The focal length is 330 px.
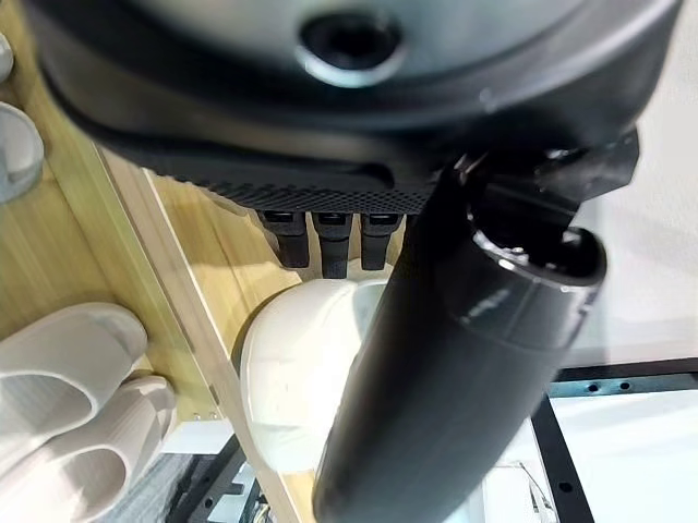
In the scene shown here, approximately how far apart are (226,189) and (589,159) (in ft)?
0.216

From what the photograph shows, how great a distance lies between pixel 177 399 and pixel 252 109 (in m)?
0.437

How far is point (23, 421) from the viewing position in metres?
0.268

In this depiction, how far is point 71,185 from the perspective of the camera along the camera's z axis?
32.6 centimetres

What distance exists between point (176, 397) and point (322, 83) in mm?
440

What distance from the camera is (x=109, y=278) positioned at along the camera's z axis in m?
0.353

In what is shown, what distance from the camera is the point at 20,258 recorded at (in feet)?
1.002

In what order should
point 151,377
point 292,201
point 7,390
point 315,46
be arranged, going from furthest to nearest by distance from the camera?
point 151,377
point 7,390
point 292,201
point 315,46

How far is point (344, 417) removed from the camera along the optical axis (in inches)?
2.96

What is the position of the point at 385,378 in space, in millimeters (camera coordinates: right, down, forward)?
(4, 20, 62)

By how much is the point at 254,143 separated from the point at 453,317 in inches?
1.61

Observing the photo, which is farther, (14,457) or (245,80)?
(14,457)

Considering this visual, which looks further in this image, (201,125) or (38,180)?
(38,180)

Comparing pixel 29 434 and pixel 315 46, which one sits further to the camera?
pixel 29 434

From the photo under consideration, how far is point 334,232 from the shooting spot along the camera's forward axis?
137 mm

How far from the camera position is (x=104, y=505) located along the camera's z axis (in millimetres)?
296

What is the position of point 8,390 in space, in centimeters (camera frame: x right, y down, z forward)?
(-28.5, 9.3, 25.9)

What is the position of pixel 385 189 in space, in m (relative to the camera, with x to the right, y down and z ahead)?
(0.004, -0.017, 0.066)

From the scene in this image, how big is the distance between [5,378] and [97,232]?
0.151 metres

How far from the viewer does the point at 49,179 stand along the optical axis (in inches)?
12.66

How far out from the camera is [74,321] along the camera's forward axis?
0.294m

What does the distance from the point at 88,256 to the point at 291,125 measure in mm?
412

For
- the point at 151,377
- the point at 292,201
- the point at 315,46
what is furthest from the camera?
the point at 151,377
